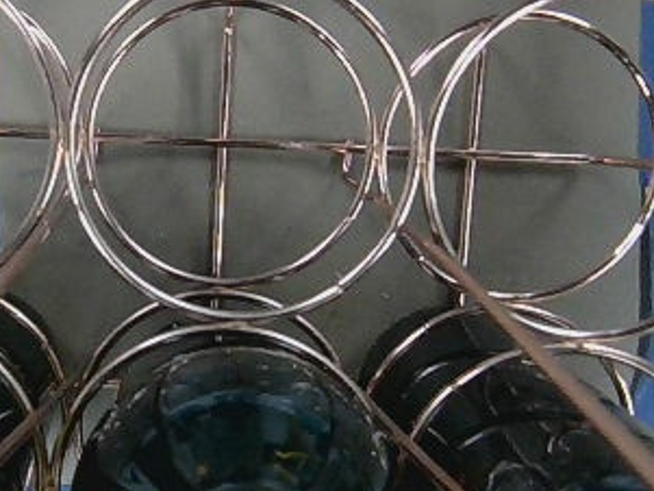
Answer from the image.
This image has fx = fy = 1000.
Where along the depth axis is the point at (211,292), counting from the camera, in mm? approx. 349 millimetres
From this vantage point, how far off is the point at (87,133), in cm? approx. 32.7 centimetres
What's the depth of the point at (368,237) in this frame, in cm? approx. 36.2 centimetres
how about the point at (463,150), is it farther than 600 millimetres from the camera no
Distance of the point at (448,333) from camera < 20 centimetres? no
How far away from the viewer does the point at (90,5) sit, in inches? approx. 13.4 inches
